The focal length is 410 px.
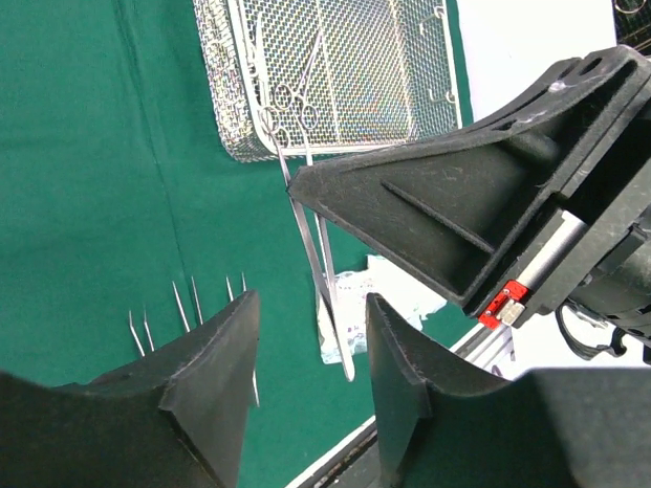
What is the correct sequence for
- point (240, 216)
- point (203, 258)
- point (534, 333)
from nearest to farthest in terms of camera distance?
point (203, 258), point (240, 216), point (534, 333)

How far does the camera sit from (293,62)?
0.446m

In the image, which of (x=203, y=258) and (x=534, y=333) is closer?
(x=203, y=258)

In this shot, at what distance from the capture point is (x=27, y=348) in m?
0.278

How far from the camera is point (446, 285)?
0.159 m

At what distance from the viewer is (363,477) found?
50.7 cm

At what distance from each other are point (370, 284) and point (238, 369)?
398 millimetres

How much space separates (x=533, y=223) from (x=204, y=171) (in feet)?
0.984

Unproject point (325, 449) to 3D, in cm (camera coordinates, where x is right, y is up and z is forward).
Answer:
(0.0, -23.7, 46.7)

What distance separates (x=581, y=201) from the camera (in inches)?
5.65

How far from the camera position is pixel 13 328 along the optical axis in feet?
0.896

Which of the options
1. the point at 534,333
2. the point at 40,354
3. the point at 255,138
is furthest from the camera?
the point at 534,333

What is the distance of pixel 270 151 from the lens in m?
0.342

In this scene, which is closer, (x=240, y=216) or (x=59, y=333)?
(x=59, y=333)

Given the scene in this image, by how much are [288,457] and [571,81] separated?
42.3cm

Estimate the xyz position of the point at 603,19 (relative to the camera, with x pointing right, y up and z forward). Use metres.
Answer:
(0.406, 0.329, 0.593)

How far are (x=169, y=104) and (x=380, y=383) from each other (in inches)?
12.82

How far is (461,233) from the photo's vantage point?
154 mm

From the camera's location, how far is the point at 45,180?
28.8 centimetres

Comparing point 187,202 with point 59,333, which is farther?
point 187,202

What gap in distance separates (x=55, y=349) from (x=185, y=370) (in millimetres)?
271

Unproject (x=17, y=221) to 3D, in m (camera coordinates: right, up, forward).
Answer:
(-0.208, 0.015, 0.276)

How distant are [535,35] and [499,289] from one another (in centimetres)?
68.2
